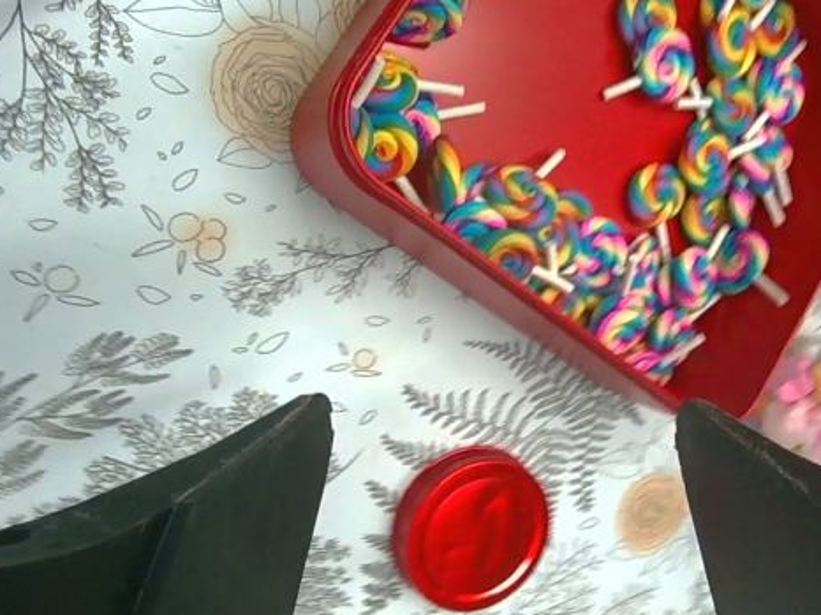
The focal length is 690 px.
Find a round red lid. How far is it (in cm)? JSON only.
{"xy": [474, 518], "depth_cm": 26.2}
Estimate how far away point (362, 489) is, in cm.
25.2
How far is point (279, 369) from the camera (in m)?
0.231
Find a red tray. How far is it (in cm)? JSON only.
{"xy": [536, 50], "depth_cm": 25.2}
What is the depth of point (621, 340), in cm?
26.7
